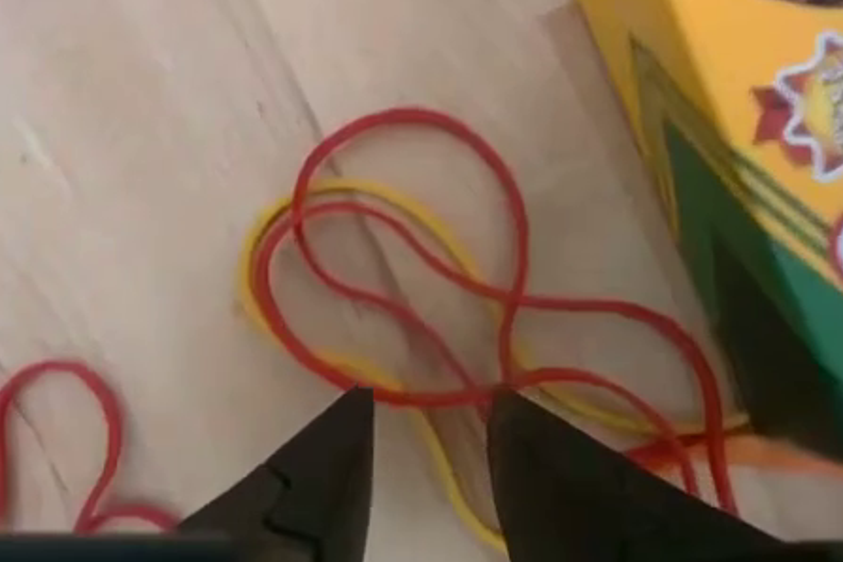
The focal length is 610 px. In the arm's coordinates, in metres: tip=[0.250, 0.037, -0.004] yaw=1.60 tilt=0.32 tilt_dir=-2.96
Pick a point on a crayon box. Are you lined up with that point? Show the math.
Crayon box: at (800, 76)
Spot straight below the gripper: (441, 402)
Gap right in the picture ≈ 0.050 m
Gap up in the picture ≈ 0.053 m
Picture right, in the arm's axes = (cos(yaw), sin(yaw)) = (cos(1.60), sin(1.60)) = (-0.029, 1.000)
Picture up, in the arm's axes = (-sin(yaw), cos(yaw)) = (-1.000, -0.029)
Move = gap right * picture right + gap up * picture up = 0.050 * (-0.029, 1.000) + 0.053 * (-1.000, -0.029) = (-0.054, 0.048) m
Target = tip + move = (0.250, 0.037) + (-0.054, 0.048) = (0.196, 0.085) m
Length of the move = sqrt((-0.054)^2 + 0.048^2) = 0.072 m
Lined up (within 0.02 m)? 0.072 >= 0.02, so no
